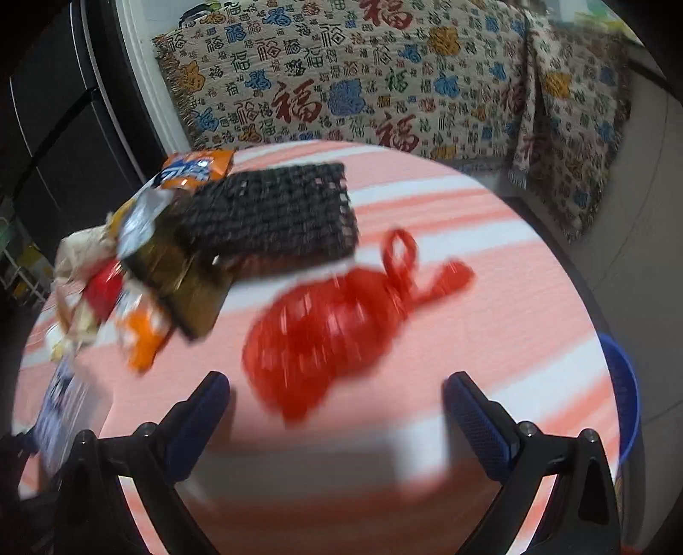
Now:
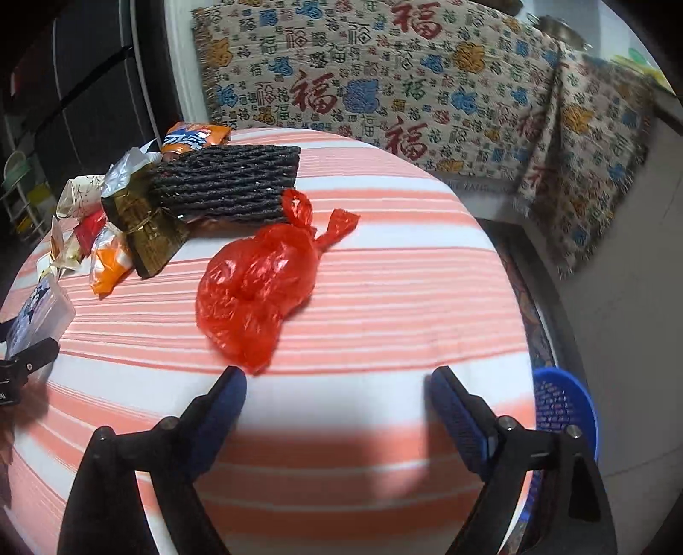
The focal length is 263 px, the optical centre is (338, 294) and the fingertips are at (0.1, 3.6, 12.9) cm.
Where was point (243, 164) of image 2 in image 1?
[287, 189]
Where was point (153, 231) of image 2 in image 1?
[194, 285]
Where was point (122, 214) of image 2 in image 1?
[154, 272]
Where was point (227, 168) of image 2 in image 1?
[270, 197]
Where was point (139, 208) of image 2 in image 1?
[172, 260]
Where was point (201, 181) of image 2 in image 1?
[245, 216]
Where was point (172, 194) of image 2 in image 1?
[212, 237]
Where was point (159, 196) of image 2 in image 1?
[192, 241]
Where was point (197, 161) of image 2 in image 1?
[233, 193]
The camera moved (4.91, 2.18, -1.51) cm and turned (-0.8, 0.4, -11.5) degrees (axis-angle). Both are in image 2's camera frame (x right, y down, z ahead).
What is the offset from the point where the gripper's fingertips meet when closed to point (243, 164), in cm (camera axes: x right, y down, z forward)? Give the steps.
Match in image 1: (287, 189)
Lens distortion: too large to triangulate
Estimated depth ≈ 16.3 cm
Right of the camera ≈ -6.8 cm
Down from the camera ≈ -9.3 cm
Offset = (right, down, depth) - fingertips = (-6.8, -9.3, 16.3) - (0.1, 3.6, 12.9) = (-6.9, -12.9, 3.4) cm
Between the fingers? no
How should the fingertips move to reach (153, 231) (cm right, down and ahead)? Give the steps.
Match in image 1: (194, 285)
Lens distortion: too large to triangulate
Estimated depth ≈ 15.4 cm
Right of the camera ≈ -13.5 cm
Down from the camera ≈ -4.6 cm
Offset = (right, down, depth) - fingertips = (-13.5, -4.6, 15.4) - (0.1, 3.6, 12.9) = (-13.6, -8.2, 2.5) cm
Between the fingers? no
